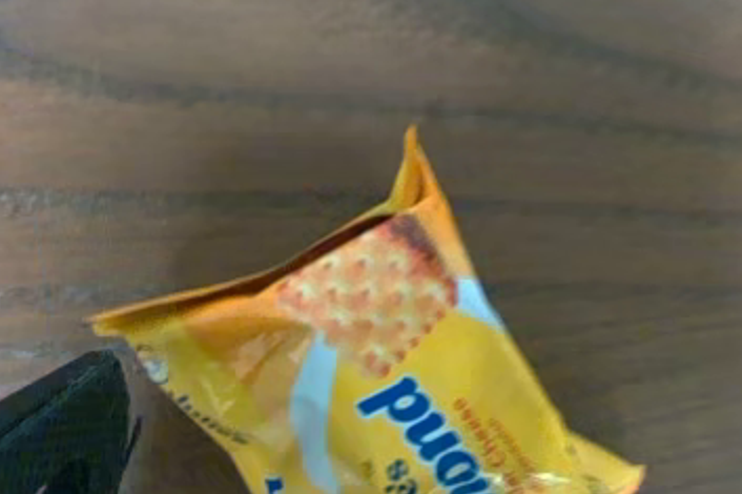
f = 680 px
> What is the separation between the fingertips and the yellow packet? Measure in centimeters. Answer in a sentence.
Measured from the fingertips, the yellow packet is 1.4 centimeters away.
